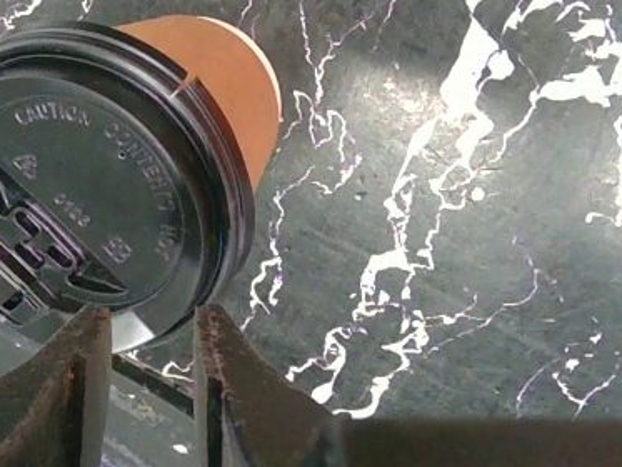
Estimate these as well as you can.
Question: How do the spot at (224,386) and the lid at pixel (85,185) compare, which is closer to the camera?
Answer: It's the spot at (224,386).

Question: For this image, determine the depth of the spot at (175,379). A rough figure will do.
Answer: It's 33 cm away.

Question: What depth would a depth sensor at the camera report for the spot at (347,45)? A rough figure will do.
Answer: It's 24 cm away.

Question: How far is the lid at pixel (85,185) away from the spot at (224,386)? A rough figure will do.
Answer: Around 9 cm.

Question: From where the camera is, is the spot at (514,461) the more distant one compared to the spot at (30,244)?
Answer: nope

